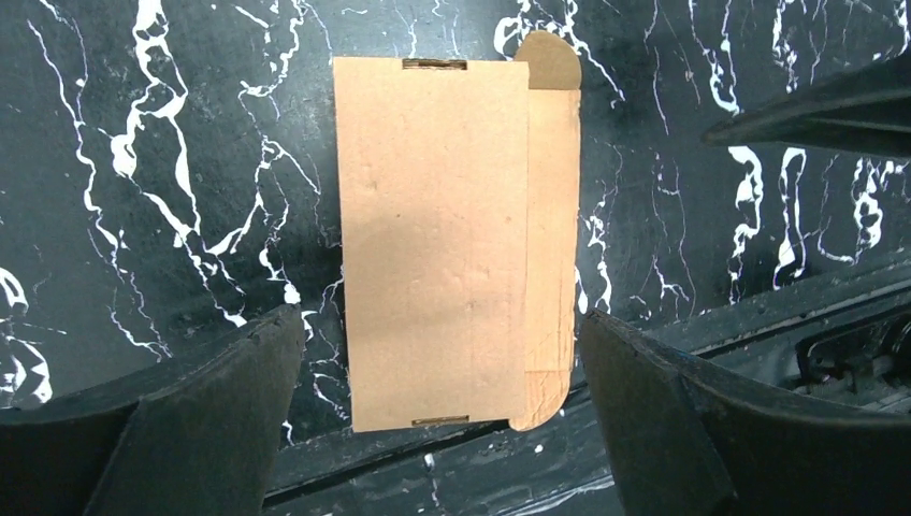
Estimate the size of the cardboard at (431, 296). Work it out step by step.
Physical size ≈ 17.7 cm
Edges: (431, 61), (431, 423)
Size in the image = 423 - 61 = 362 px
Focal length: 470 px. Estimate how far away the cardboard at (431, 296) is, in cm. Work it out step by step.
Depth = focal length × physical size / size in the image = 470 × 17.7 / 362 = 23.0 cm
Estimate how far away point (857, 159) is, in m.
0.336
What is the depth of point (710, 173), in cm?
31.2
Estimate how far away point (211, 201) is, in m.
0.249
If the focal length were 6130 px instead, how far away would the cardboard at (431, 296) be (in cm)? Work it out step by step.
Depth = focal length × physical size / size in the image = 6130 × 17.7 / 362 = 299.7 cm
